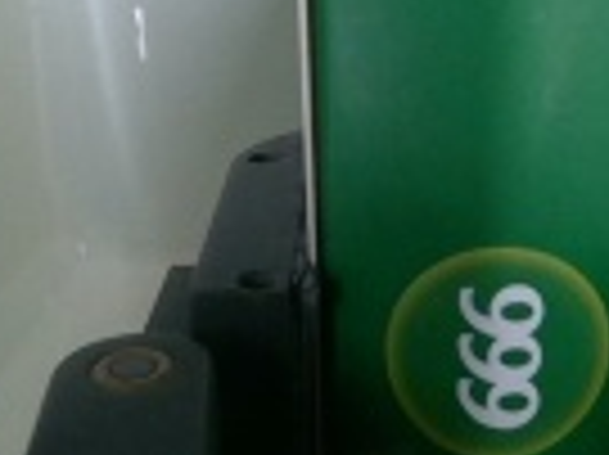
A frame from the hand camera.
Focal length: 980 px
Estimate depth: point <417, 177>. about 7.5 cm
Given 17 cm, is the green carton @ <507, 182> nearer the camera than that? yes
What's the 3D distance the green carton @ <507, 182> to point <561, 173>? about 0.4 cm
